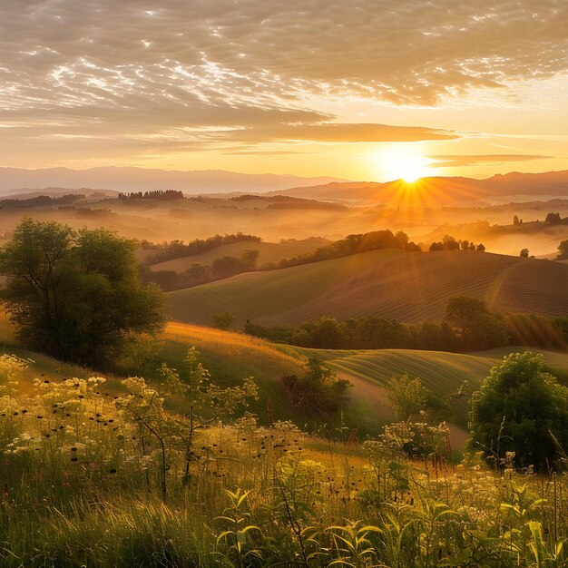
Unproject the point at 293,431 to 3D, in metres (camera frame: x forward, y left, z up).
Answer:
(8.54, -0.15, -2.32)

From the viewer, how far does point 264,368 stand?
1487 inches

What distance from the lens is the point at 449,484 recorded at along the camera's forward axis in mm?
6719

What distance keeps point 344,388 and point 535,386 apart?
53.2 feet

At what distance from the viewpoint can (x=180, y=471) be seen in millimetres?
6988

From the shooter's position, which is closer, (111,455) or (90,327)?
(111,455)

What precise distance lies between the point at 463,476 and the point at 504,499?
2.15 meters

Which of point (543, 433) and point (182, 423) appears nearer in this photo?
point (182, 423)

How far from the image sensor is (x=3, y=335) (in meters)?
31.6

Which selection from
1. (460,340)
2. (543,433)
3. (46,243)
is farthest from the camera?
(460,340)

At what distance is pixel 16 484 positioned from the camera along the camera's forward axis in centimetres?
668

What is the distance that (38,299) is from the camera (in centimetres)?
3105

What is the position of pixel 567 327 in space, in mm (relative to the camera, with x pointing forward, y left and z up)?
(77125, -40346, -6133)

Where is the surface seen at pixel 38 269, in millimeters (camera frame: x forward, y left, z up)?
(31188, 14122, 861)

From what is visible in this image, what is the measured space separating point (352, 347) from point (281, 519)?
71683mm

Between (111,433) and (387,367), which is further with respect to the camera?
(387,367)

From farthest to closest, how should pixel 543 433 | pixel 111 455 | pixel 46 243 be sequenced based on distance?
pixel 46 243, pixel 543 433, pixel 111 455

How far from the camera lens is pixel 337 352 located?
58.0 m

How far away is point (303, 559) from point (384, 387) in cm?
4060

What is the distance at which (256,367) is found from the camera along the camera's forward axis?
37.6 m

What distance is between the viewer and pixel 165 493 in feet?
20.6

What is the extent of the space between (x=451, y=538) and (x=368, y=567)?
1016mm

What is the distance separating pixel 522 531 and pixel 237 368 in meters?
32.0
